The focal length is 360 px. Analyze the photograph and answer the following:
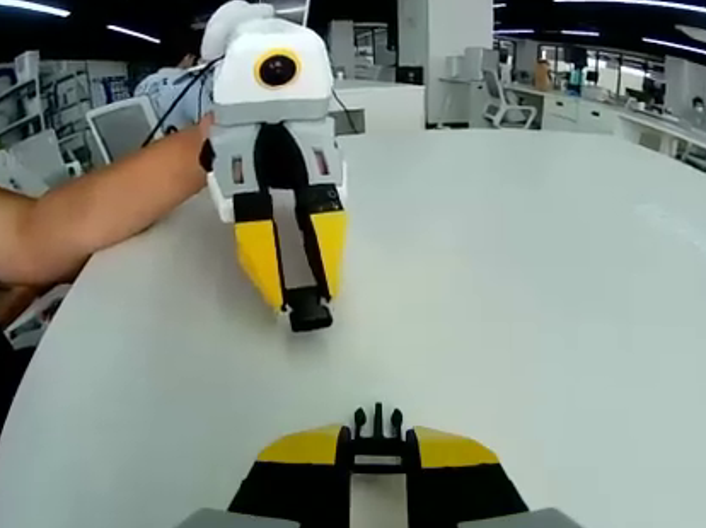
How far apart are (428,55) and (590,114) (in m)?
2.647

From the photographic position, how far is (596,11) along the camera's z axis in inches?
140.14

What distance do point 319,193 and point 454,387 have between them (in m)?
0.129

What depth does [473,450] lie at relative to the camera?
3.45 inches

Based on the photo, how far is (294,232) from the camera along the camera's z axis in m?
0.296

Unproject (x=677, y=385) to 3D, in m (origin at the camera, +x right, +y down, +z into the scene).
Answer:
(0.169, 0.064, 0.122)

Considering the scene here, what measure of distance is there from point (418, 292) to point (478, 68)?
4004 millimetres

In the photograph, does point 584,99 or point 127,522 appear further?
point 584,99

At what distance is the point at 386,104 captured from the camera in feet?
6.357

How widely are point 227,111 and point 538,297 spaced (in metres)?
0.223

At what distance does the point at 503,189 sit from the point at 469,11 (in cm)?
493.2

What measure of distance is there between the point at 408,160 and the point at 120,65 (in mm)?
7406

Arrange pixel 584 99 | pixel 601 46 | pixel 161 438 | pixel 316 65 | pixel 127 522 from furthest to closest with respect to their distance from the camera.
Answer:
pixel 601 46, pixel 584 99, pixel 316 65, pixel 161 438, pixel 127 522

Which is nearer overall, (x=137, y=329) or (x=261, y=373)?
(x=261, y=373)

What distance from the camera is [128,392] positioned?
0.154 m

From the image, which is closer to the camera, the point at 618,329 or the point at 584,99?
the point at 618,329

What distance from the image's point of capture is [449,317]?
0.632 feet

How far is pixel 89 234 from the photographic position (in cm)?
28.3

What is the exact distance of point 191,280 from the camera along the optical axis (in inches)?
9.68

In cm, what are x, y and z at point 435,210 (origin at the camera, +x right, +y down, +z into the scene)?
(7.6, -5.0, 32.3)

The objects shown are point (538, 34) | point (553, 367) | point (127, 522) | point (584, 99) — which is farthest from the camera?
point (538, 34)

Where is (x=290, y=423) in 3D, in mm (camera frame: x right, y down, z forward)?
(-27, 67, 141)

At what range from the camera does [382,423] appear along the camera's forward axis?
138 mm
